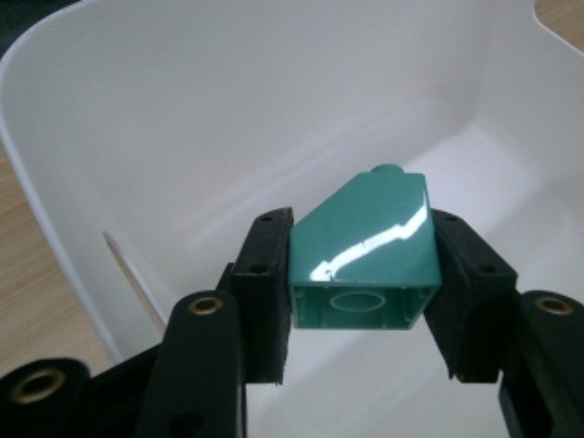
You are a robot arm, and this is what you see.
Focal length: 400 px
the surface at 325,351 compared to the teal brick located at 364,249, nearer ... The teal brick located at 364,249
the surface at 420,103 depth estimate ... 28.9 centimeters
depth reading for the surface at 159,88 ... 16.4 centimeters
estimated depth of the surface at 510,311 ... 7.1 centimeters
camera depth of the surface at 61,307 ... 23.3 centimeters
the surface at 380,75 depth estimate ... 25.8 centimeters
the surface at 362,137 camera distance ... 27.7 centimeters
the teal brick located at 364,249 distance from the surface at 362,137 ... 20.0 centimeters
